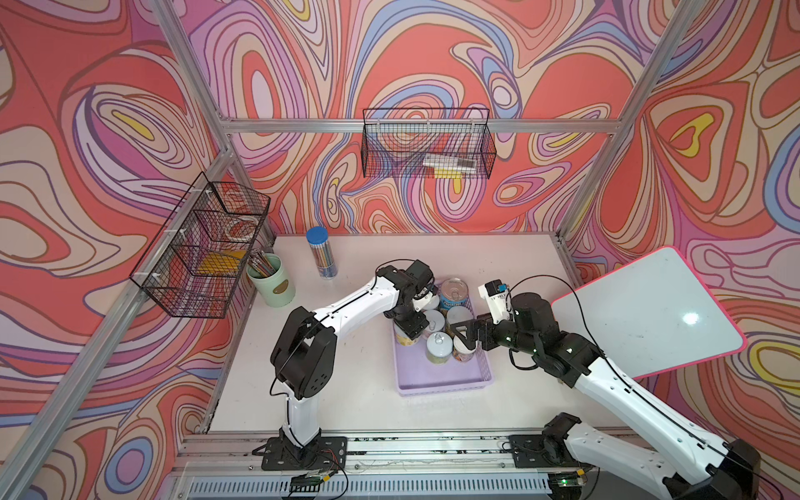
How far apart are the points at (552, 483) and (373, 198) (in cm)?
98.2
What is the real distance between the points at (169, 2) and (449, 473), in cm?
127.1
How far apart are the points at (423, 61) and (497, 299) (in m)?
0.65
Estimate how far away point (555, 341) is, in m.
0.58
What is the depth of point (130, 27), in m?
0.63
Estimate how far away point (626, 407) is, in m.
0.47
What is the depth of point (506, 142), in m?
0.98
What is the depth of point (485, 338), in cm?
65.2
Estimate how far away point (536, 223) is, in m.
1.25
